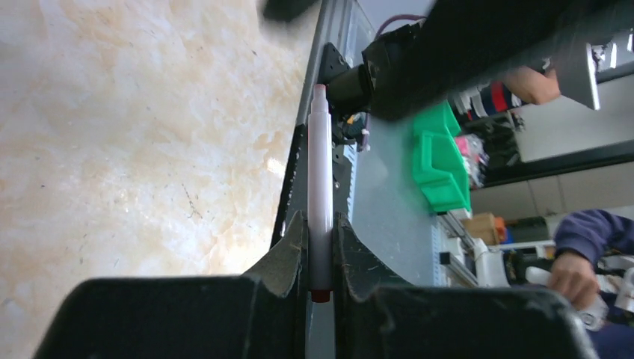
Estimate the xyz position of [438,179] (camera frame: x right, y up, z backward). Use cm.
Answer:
(24.6, 0.1, -68.4)

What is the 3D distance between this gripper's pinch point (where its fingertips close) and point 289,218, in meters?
0.210

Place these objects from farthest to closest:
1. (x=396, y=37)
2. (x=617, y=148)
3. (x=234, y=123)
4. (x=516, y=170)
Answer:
(x=516, y=170) → (x=617, y=148) → (x=396, y=37) → (x=234, y=123)

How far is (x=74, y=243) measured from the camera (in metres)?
0.191

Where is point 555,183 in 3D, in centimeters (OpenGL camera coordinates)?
(309.1, -5.5, -424.3)

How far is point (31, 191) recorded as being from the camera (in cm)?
17.9

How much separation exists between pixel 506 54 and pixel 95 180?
0.233 metres

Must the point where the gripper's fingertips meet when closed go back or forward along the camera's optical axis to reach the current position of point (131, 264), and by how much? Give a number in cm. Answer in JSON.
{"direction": "forward", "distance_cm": 6.5}

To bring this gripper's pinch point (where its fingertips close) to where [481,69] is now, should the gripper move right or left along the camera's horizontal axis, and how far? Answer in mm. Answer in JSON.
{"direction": "right", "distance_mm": 47}

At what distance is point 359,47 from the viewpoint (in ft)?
2.018

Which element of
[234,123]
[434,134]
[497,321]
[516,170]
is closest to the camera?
[497,321]

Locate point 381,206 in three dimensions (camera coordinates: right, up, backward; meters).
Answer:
(0.101, -0.047, -0.551)

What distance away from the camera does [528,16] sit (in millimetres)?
91

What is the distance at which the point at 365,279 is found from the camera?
76 mm

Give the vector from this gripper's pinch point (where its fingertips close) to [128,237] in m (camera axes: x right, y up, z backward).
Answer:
(-0.131, -0.020, -0.067)

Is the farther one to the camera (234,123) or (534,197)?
(534,197)

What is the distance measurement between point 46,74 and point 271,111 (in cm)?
20.4

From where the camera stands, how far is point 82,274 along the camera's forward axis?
0.626 ft

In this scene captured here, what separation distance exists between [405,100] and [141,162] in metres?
0.203

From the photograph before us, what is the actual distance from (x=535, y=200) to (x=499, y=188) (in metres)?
0.507

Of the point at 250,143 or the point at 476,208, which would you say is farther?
the point at 476,208

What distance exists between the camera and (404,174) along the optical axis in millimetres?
675

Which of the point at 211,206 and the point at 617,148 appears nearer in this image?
the point at 211,206

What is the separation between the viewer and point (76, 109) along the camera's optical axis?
20.6 centimetres

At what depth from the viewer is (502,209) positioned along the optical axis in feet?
14.802

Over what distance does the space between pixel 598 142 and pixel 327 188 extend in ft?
17.030

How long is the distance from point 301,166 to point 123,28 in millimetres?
218
